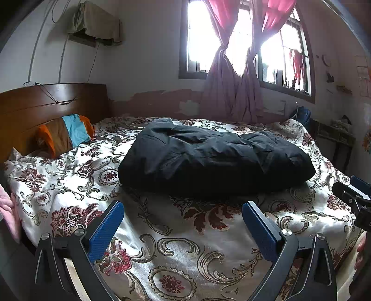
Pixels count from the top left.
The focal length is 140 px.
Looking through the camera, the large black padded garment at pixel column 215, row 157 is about 31 cm away.
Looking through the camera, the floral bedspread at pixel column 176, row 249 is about 22 cm away.
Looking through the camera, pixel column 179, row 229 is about 26 cm away.
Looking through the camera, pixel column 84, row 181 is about 35 cm away.
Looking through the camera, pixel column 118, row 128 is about 124 cm away.
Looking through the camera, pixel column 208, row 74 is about 130 cm away.
